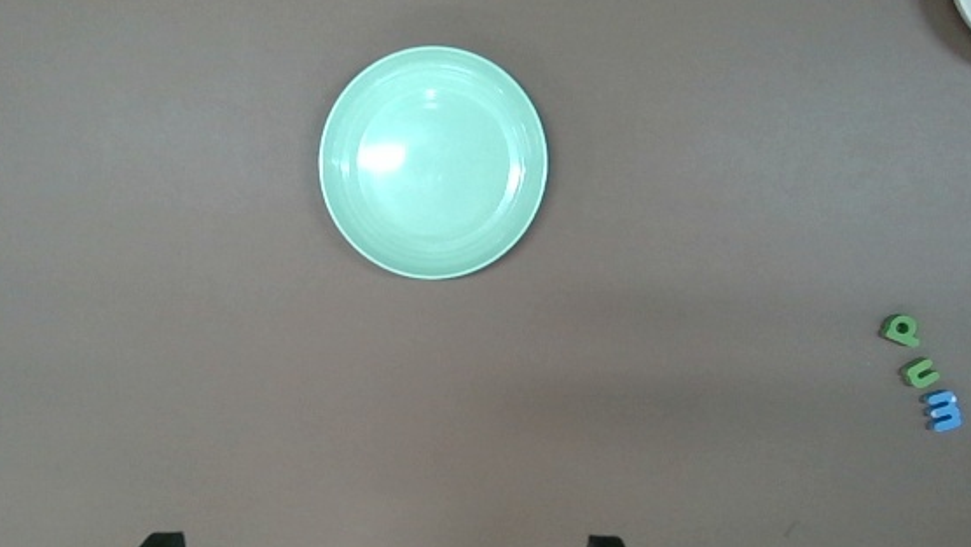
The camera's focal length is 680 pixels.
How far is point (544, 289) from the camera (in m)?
0.630
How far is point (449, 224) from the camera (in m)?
0.620
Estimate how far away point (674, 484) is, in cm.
65.5
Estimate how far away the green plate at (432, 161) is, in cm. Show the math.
Physical span ≈ 20.0 cm
Edge pixels: (433, 48), (433, 278)
Apparent span = 278 − 48 = 230 px
Depth = focal length × physical span / apparent span = 680 × 20.0 / 230 = 59.1 cm
